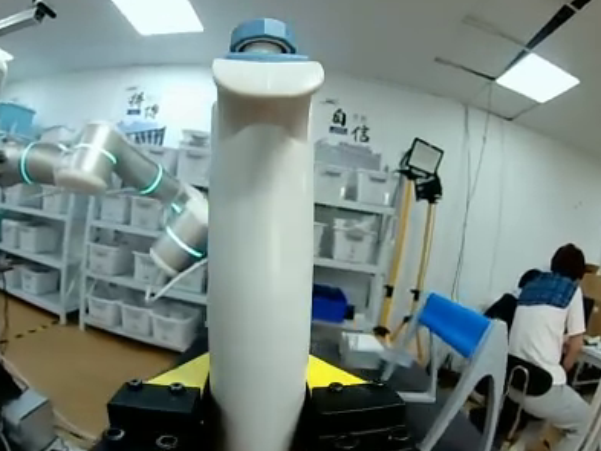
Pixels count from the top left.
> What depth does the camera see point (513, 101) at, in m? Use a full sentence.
Point (513, 101) has a depth from the camera of 2.444 m.
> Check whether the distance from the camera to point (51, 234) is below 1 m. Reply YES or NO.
NO
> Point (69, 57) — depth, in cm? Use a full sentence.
Point (69, 57) lies at roughly 247.1 cm from the camera.
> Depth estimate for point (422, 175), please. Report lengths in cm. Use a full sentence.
Measured from the camera, point (422, 175) is 210.0 cm away.
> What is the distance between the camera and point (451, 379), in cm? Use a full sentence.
Point (451, 379) lies at roughly 246.5 cm from the camera.
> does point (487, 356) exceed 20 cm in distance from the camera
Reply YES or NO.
YES
